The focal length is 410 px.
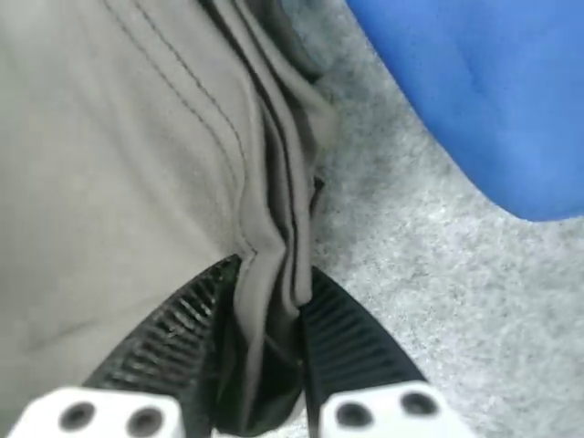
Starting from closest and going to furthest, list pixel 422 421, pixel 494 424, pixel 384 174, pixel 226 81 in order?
pixel 422 421
pixel 226 81
pixel 384 174
pixel 494 424

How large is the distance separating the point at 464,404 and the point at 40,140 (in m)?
0.18

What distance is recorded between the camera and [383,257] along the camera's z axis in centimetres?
14.3

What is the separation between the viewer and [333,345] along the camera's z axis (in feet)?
0.31

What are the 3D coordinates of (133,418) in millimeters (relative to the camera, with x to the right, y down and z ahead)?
(-26, 35, 71)

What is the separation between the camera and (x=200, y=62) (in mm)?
111

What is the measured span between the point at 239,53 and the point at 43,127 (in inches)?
2.61

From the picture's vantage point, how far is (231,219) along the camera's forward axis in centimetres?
12.5

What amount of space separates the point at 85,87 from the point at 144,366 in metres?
0.08

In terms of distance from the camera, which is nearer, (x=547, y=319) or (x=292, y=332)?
(x=292, y=332)

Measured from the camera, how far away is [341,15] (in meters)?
0.12

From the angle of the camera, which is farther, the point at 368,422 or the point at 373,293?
the point at 373,293

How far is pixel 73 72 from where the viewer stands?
12.1 centimetres

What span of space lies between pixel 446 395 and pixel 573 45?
0.13 m

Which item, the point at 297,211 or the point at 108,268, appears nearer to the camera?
the point at 297,211

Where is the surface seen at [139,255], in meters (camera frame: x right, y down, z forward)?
(-0.049, 0.014, 0.138)

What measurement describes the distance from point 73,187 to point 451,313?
134mm

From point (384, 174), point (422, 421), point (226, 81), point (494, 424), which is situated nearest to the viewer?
point (422, 421)

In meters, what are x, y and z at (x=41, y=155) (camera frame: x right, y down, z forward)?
(-0.076, -0.018, 0.128)

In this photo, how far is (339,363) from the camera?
88mm

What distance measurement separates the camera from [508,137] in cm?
9.9

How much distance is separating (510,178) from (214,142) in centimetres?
7.9

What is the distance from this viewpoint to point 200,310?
103 mm
